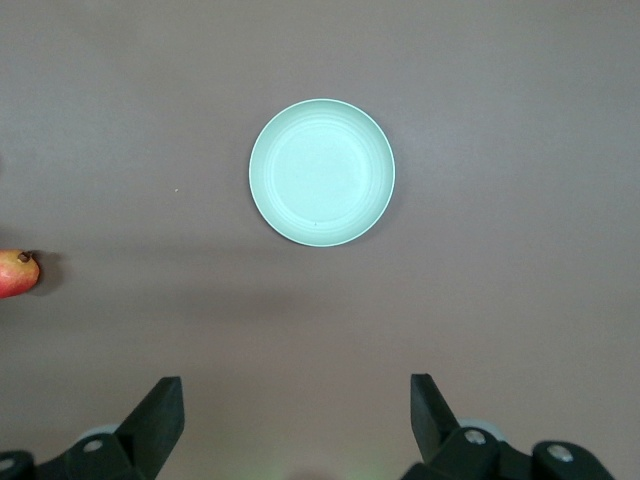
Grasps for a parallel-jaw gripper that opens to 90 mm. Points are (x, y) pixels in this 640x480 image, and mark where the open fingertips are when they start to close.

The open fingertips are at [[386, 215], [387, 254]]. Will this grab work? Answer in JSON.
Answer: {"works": false, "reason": "misses"}

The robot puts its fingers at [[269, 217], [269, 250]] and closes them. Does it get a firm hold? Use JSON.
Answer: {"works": false, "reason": "finger_hits_object"}

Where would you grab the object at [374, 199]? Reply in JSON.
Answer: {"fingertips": [[259, 220], [281, 203]]}

